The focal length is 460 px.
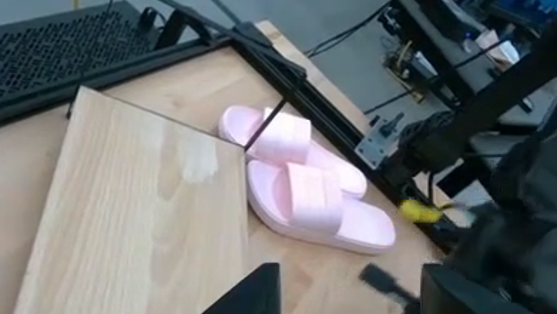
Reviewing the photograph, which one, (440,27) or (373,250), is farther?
(440,27)

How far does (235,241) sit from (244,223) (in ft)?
0.103

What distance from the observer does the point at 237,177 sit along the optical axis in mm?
557

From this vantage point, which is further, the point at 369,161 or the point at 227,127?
the point at 369,161

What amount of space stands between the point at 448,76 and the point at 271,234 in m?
0.737

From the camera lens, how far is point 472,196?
997 millimetres

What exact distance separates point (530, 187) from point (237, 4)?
2.749m

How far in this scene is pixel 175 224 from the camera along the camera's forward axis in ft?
1.518

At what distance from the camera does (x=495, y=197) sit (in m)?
0.445

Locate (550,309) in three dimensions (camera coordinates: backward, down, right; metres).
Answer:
(-0.362, 0.127, 0.230)

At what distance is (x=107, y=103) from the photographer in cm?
52.6

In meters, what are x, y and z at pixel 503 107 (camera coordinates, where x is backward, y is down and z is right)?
(-0.664, -0.072, 0.332)

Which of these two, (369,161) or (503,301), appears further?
(369,161)

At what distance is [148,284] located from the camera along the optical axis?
1.301 feet

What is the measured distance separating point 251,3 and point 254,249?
276.3 centimetres

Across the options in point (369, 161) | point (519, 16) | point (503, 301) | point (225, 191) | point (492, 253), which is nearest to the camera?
point (503, 301)

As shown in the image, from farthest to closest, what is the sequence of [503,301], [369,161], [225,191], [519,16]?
1. [519,16]
2. [369,161]
3. [225,191]
4. [503,301]

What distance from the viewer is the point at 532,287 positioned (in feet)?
1.196

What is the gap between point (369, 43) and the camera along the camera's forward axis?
3739 millimetres

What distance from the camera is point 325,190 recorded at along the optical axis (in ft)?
1.970

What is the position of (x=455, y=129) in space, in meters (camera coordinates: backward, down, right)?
(-0.712, -0.043, 0.278)

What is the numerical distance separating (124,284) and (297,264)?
24.0cm

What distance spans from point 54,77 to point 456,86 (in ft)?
2.851
